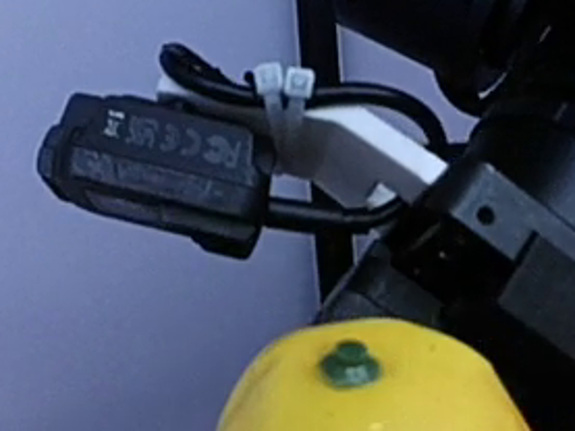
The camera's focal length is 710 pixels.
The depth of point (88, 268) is 62.4 cm.
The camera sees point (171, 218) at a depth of 15.7 cm.
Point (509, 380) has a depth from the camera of 13.5 cm.
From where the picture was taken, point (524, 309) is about 11.9 cm away.
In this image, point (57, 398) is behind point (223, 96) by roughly 45.9 cm.
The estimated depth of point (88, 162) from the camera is 15.2 cm.
